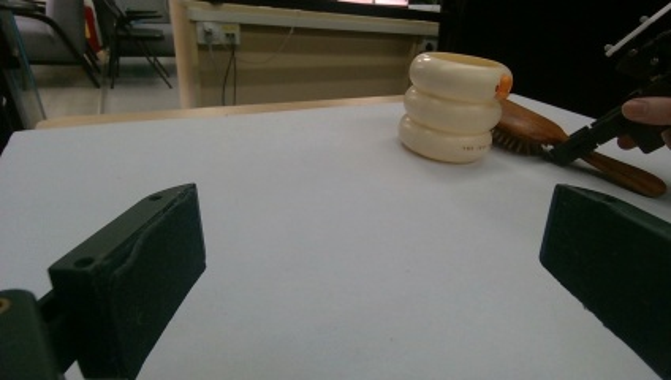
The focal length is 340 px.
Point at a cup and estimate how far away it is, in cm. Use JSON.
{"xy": [456, 106], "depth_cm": 33.4}
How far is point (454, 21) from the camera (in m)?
1.49
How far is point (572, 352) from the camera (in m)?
0.17
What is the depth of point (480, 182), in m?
0.34
